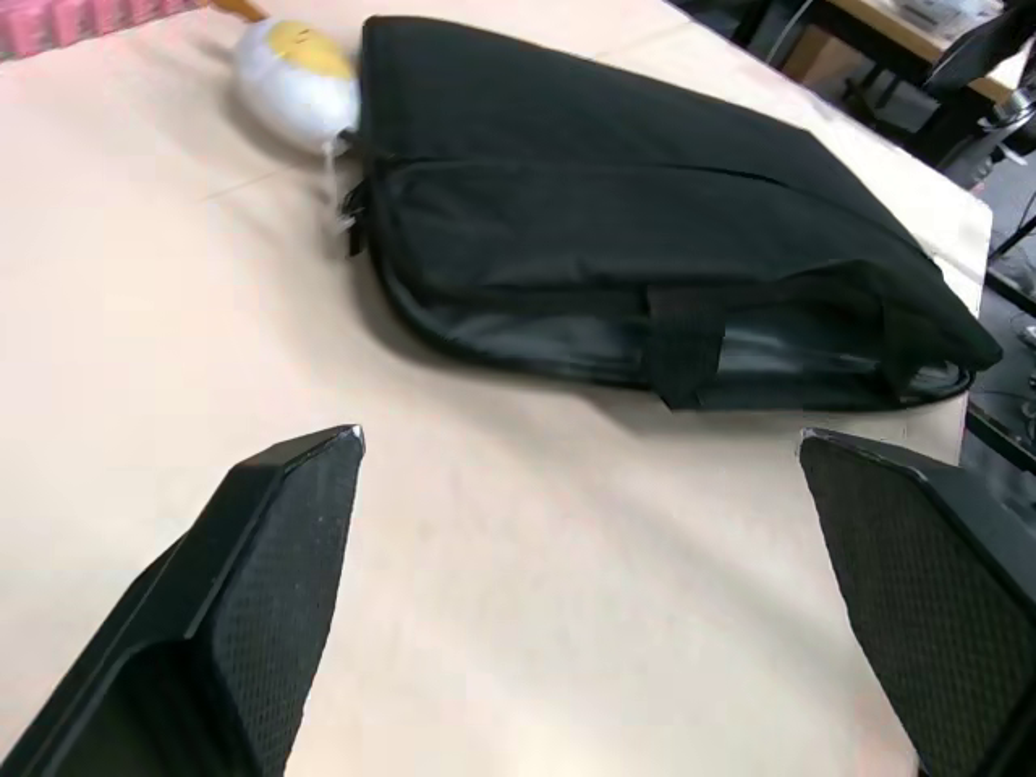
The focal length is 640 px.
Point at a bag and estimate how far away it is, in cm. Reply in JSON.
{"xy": [573, 217], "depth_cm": 30.7}
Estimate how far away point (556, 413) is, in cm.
27.6
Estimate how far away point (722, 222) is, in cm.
33.0
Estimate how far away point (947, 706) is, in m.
0.066
